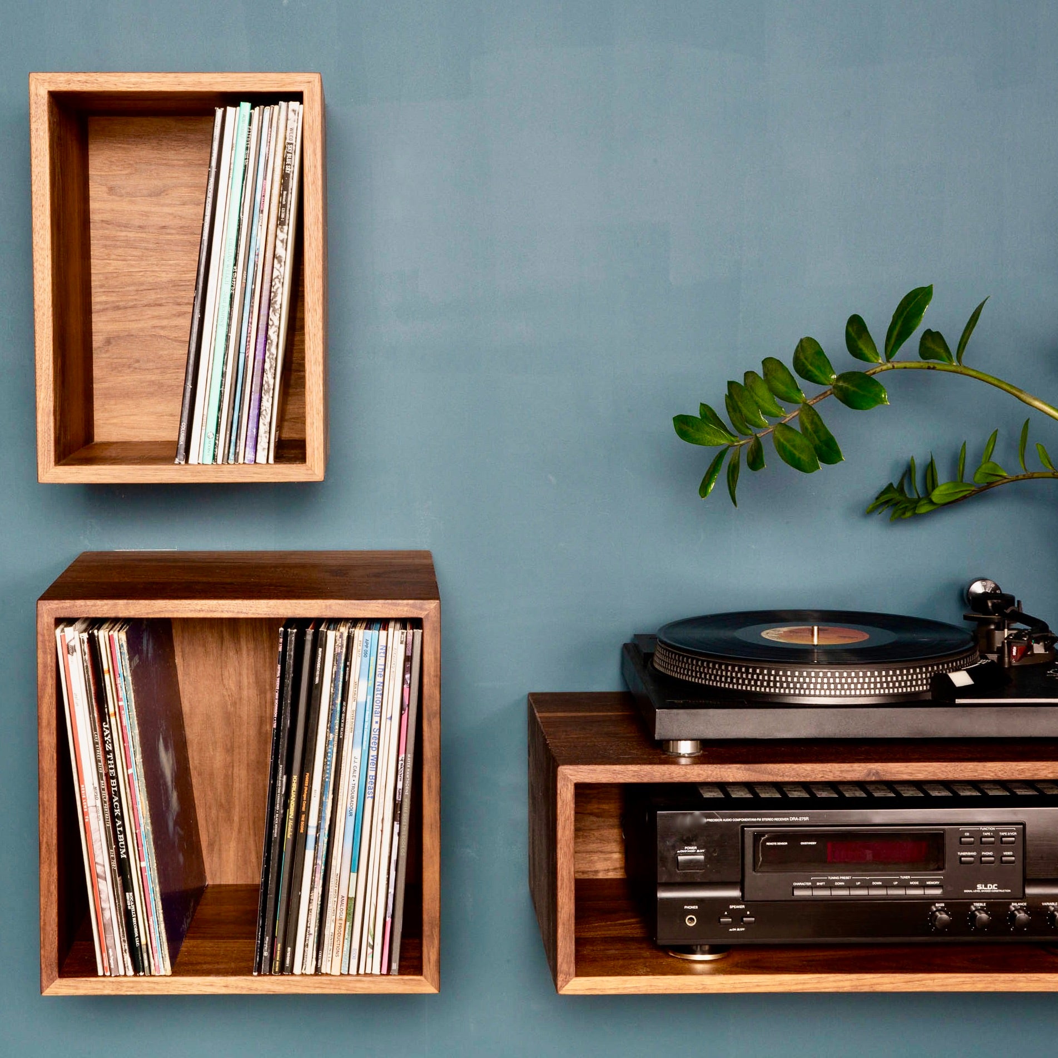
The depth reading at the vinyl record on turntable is 1.60 m.
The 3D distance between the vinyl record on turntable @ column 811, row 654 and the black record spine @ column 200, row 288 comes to 0.64 m.
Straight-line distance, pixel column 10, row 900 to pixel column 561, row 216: 0.89 m.
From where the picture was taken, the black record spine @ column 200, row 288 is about 1.66 m away.
